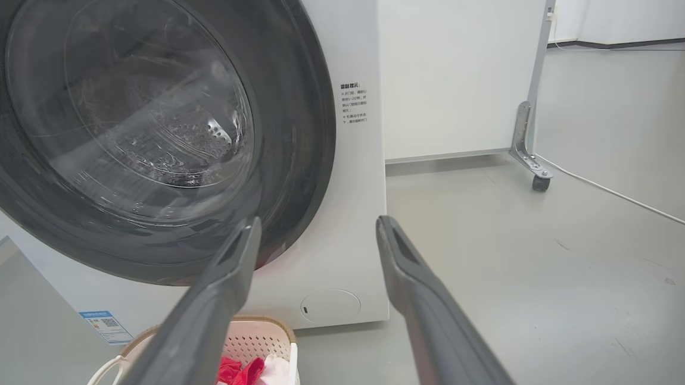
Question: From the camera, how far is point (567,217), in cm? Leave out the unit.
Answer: 85.3

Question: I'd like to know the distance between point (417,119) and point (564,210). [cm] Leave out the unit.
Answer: 52.4

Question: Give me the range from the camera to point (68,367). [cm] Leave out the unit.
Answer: 57.7

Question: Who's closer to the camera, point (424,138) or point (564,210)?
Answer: point (564,210)

